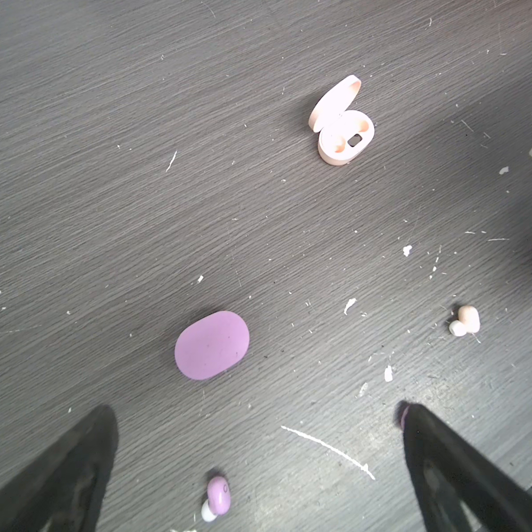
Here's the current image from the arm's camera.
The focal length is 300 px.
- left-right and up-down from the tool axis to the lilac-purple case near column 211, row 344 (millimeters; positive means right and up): [-32, -73]
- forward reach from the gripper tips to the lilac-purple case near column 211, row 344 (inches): 4.5
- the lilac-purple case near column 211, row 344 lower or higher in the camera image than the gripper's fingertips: higher
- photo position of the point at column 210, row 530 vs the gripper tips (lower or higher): lower
